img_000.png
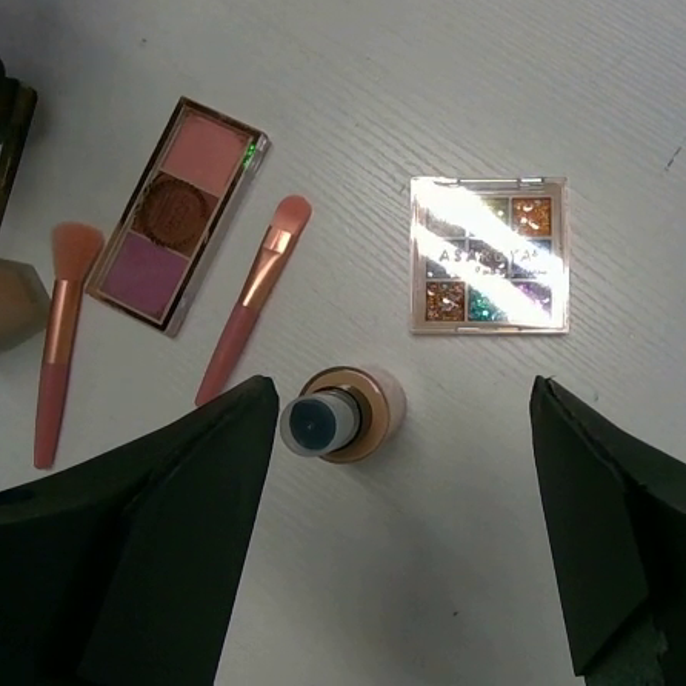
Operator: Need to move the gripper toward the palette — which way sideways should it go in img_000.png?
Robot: right
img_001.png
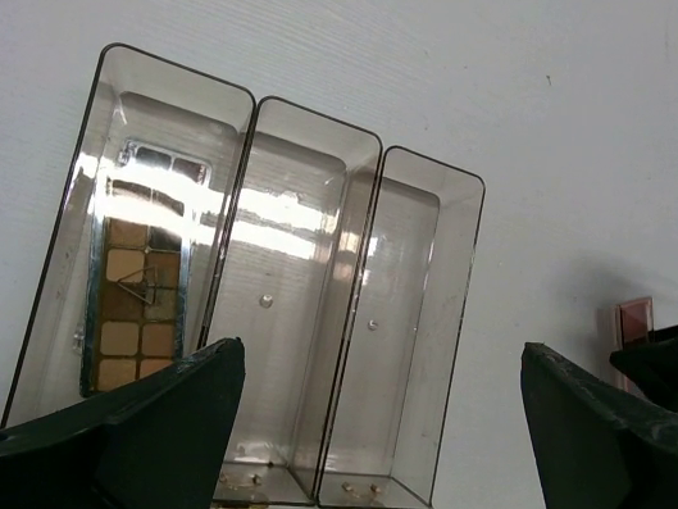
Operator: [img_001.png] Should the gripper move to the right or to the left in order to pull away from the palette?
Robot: right
